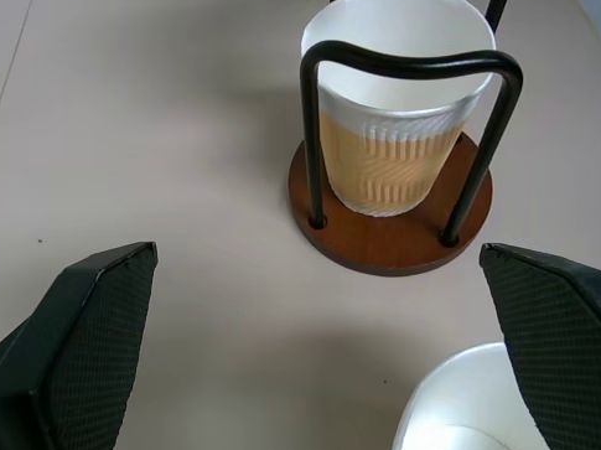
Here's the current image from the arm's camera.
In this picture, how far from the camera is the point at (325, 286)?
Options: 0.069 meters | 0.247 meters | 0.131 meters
0.247 meters
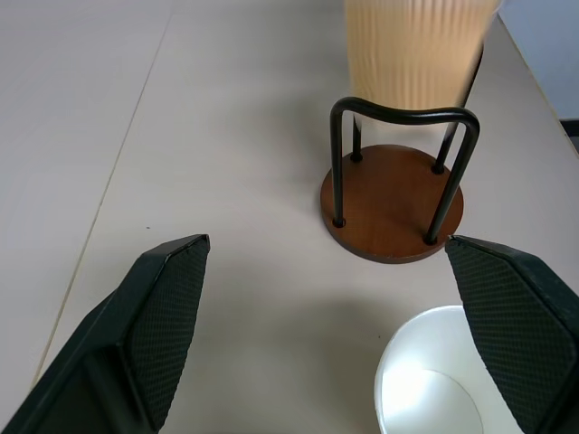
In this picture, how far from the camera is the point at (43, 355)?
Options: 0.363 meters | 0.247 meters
0.247 meters
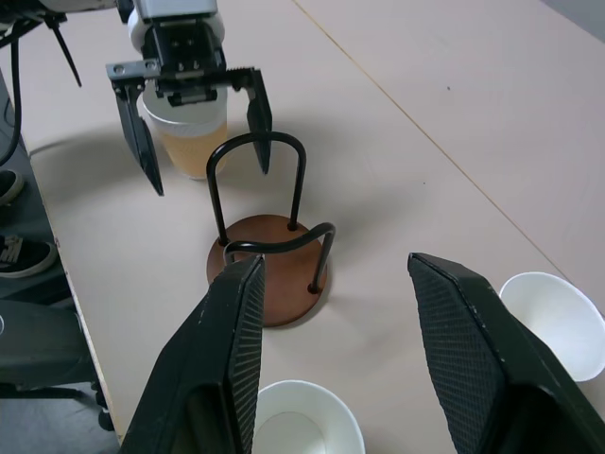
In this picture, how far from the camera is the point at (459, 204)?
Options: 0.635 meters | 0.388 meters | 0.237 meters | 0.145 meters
0.388 meters
